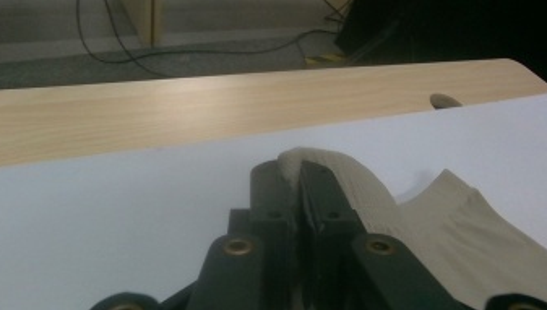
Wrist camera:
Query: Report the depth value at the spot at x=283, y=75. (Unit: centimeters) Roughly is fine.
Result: 39 cm.
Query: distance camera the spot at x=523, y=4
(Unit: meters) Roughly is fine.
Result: 1.09 m.
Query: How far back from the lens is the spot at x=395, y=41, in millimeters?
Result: 1471 mm.
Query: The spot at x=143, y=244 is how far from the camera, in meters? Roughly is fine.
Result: 0.20 m.
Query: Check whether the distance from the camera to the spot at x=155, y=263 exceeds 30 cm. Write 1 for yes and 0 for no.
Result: 0
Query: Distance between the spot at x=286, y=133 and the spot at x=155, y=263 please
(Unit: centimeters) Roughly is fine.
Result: 15 cm.
